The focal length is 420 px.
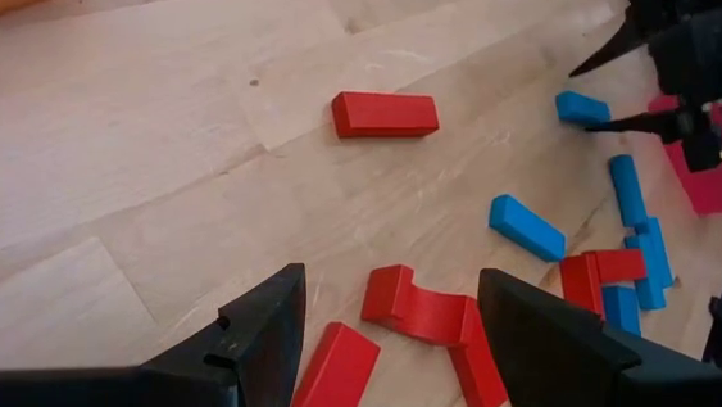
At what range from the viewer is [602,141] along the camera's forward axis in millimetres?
459

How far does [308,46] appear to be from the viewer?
26.7 cm

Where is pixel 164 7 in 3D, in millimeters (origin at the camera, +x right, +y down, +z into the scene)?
(-104, -104, 221)

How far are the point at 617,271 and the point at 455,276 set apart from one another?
194 mm

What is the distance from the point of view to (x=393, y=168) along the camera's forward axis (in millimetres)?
281

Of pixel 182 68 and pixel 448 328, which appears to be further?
pixel 448 328

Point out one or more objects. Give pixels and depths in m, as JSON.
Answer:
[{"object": "red blocks", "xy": [425, 313], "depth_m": 0.245}]

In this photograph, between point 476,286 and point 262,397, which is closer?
point 262,397

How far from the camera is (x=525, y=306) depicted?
8.3 centimetres

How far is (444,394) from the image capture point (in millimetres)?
259

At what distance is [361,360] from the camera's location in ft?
0.716

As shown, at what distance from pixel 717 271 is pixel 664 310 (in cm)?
19.3

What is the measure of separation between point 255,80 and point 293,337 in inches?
7.37

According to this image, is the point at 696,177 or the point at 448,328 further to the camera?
the point at 696,177

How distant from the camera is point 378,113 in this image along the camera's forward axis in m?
0.266

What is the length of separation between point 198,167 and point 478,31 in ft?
0.939

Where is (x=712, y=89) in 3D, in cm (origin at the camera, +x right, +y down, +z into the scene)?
(24.8, -8.1, 29.6)

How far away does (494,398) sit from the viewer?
262mm
